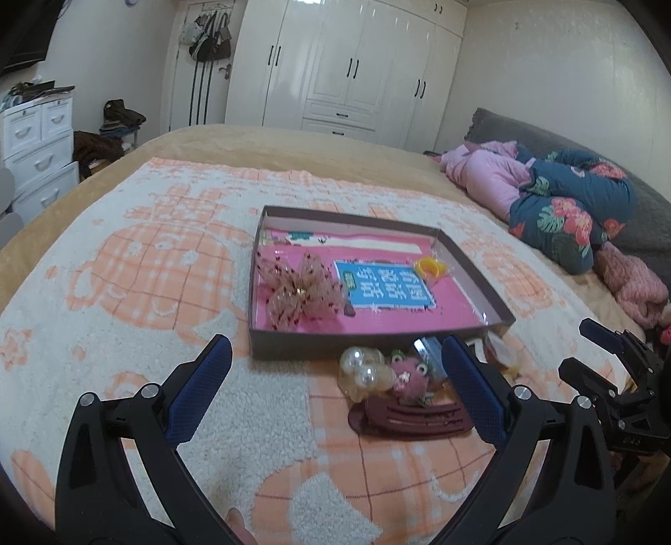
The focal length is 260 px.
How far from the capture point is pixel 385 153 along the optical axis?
133.6 cm

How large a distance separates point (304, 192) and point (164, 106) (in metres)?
3.181

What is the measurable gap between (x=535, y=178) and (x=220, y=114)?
311.2 cm

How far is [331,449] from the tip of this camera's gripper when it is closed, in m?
0.092

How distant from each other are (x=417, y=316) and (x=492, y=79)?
272.1 cm

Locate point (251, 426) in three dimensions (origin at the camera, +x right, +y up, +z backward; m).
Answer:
(-0.058, -0.111, -0.147)

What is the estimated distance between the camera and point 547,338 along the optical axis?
0.283m

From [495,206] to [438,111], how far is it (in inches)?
93.07

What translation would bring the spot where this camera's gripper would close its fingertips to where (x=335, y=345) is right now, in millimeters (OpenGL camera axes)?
(1, -29, -72)

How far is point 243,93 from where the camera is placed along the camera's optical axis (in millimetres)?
2011

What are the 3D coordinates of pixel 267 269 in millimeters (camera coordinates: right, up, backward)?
(-68, -2, -255)

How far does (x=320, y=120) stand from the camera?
235.1 centimetres

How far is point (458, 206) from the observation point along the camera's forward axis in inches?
28.99

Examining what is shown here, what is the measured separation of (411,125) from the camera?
2526mm

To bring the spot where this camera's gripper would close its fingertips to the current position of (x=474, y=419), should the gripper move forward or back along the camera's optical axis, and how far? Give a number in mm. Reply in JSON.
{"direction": "back", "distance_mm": 62}

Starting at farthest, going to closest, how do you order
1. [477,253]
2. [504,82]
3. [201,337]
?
1. [504,82]
2. [477,253]
3. [201,337]

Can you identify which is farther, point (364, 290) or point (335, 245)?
point (335, 245)

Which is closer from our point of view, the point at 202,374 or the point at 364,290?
the point at 202,374

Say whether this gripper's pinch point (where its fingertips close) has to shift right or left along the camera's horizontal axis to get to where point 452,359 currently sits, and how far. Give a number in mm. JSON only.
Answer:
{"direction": "right", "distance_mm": 50}

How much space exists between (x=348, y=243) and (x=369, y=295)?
0.374ft

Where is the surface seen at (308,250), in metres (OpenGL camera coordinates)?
(-0.037, 0.022, -0.350)

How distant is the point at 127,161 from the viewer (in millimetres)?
547

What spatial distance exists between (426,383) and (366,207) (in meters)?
0.392

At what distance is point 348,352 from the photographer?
0.195m

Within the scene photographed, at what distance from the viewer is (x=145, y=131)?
6.549 feet

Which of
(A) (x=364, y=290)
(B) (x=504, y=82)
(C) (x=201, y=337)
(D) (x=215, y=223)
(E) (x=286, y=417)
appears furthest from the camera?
(B) (x=504, y=82)

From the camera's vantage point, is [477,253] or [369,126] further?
[369,126]
